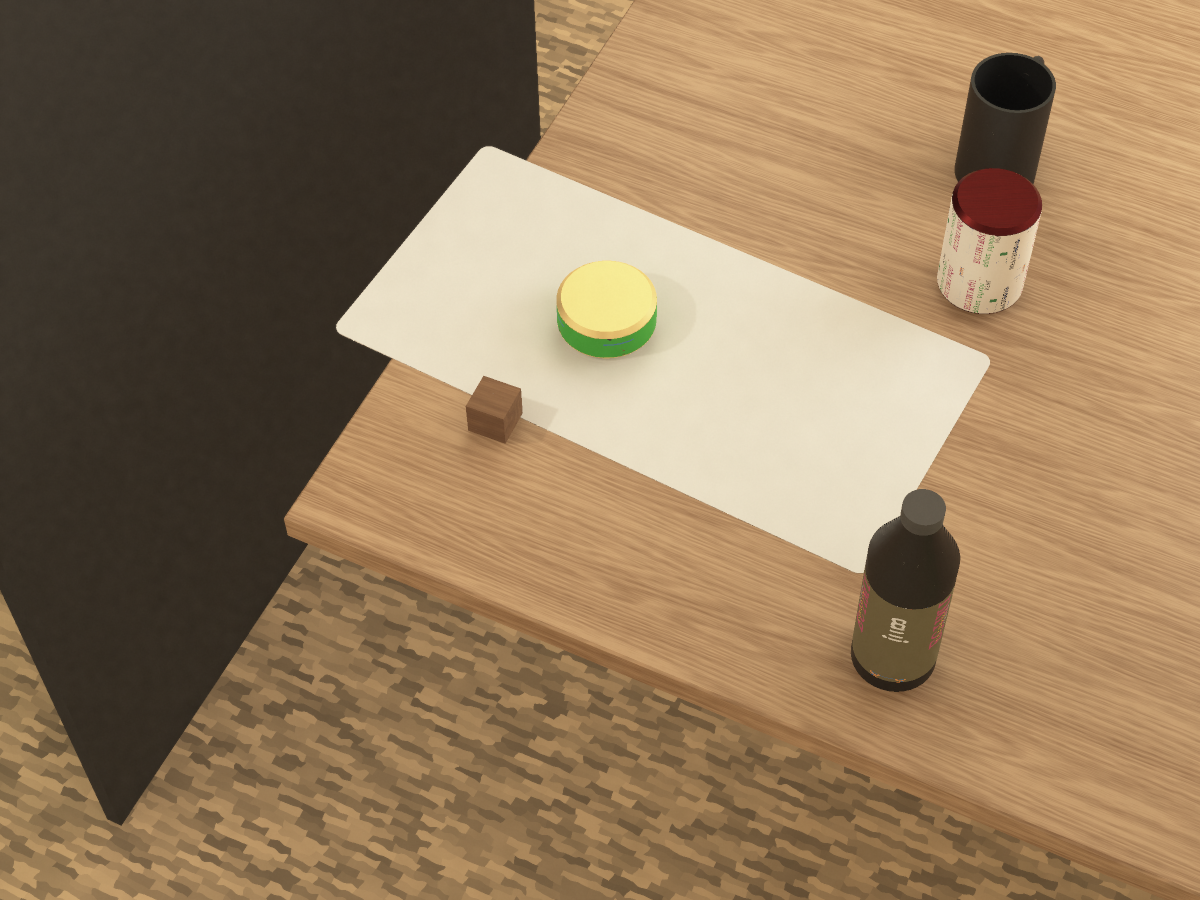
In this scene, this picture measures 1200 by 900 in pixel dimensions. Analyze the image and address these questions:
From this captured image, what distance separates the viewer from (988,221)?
5.616 feet

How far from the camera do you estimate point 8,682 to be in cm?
260.2

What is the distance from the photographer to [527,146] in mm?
2941

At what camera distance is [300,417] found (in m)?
2.547

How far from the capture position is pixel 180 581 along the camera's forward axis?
239.8 cm

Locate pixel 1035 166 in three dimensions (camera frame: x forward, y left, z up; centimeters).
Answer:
(185.5, -38.5, 25.1)

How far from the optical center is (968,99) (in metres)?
1.815

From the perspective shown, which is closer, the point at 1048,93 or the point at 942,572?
the point at 942,572

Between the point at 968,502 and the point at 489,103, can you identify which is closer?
the point at 968,502

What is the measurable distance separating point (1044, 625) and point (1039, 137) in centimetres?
45.5

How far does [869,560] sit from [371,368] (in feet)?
4.330

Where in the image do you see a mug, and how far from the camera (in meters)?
(1005, 128), 1.795 meters

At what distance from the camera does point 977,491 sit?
169.1 centimetres

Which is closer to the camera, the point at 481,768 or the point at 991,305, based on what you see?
the point at 991,305

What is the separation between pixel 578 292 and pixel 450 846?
0.935m

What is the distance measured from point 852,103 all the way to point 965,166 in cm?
14.1

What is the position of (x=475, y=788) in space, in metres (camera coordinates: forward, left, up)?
(2.511, 0.149, -0.405)

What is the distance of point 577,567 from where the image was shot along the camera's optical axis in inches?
65.10
